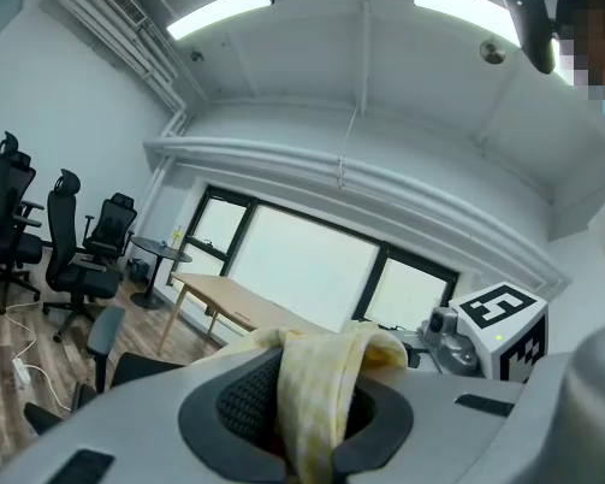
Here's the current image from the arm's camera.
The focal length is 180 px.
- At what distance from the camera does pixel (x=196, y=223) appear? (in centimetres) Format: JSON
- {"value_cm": 272}
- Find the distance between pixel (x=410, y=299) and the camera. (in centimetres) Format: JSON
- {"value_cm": 192}
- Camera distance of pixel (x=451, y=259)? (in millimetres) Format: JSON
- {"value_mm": 1690}
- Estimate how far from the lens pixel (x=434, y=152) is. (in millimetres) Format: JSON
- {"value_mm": 1871}
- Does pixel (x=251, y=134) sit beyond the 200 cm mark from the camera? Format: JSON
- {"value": true}
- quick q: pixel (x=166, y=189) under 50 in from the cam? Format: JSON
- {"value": false}
